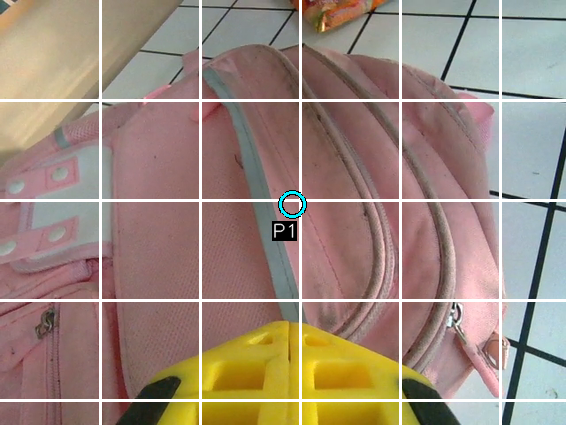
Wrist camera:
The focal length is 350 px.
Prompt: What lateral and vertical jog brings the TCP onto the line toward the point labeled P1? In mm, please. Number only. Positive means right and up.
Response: (+3, +2)

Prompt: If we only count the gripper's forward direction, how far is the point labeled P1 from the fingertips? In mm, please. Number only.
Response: 84

